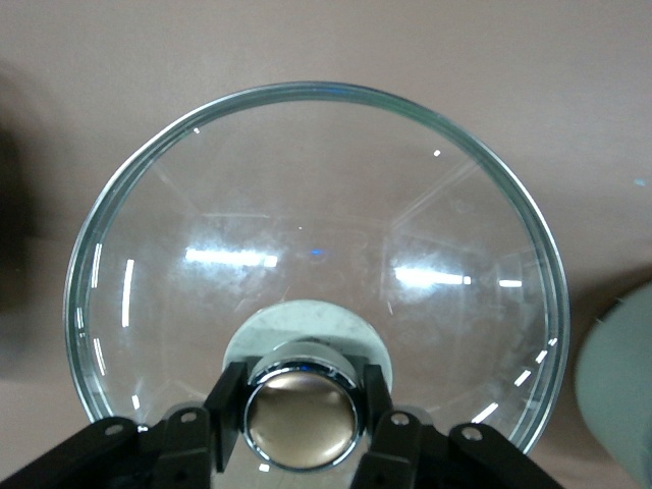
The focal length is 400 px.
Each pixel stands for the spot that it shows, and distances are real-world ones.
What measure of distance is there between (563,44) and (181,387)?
45.2cm

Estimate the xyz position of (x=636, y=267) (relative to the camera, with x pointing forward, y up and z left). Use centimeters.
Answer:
(43.3, -2.1, -34.0)

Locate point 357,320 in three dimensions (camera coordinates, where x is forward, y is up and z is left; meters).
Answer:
(0.153, -0.028, -0.011)

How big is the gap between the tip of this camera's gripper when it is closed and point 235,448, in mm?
71

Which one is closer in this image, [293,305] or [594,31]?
[293,305]

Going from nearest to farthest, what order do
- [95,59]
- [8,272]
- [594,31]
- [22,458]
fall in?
1. [594,31]
2. [95,59]
3. [8,272]
4. [22,458]

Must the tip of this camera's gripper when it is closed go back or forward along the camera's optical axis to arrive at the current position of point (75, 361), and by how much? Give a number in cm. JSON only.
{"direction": "forward", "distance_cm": 2.5}

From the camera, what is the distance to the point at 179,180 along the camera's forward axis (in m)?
0.201

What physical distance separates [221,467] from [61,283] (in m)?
0.480

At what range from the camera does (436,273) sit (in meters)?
0.279

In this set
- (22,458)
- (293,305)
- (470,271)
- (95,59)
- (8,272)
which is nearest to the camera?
(293,305)

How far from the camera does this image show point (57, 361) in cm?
52.7

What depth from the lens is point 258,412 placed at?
0.427 feet

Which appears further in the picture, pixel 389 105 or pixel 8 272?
pixel 8 272

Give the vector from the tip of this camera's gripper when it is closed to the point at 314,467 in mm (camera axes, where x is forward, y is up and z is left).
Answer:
(-33, -11, -5)

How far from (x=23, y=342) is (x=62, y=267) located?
5.16 inches

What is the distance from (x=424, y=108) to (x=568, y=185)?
0.331 metres

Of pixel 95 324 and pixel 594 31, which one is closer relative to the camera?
pixel 95 324

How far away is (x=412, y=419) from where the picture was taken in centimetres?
11.6

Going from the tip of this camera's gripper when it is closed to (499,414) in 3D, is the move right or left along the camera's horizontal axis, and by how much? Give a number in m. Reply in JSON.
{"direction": "right", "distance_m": 0.096}

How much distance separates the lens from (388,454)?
0.094 metres

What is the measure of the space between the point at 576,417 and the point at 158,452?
0.540 m

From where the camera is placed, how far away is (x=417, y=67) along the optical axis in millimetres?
400

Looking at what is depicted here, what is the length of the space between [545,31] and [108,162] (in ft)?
1.585

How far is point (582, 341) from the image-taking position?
45.8 centimetres

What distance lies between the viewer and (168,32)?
409 millimetres

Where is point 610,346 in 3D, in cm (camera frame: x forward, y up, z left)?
(40.5, -10.1, -29.1)
